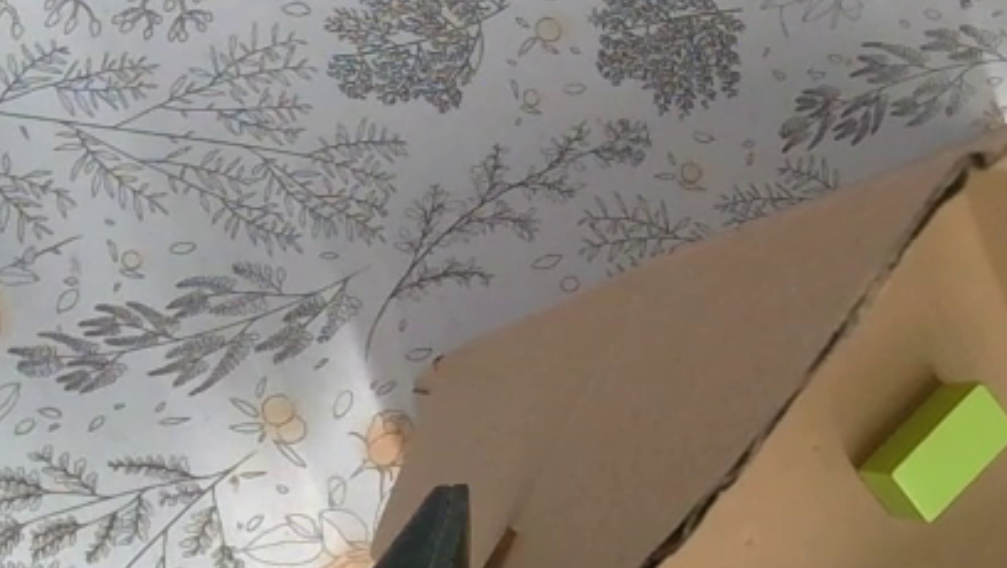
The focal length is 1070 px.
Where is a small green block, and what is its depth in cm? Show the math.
Location: (958, 430)
Edges: (883, 506), (993, 396)
Size in the image = sqrt((993 - 883)^2 + (506 - 396)^2) = 156 px
Actual size ≈ 5.6 cm
Depth = focal length * actual size / size in the image = 1070 * 5.6 / 156 = 38.4 cm
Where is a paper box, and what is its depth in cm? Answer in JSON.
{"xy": [973, 258], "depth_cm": 41.2}
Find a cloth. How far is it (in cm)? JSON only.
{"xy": [77, 102], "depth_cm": 34.0}
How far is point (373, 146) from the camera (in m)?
0.36
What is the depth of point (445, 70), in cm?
36.9
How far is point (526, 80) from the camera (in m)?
0.38
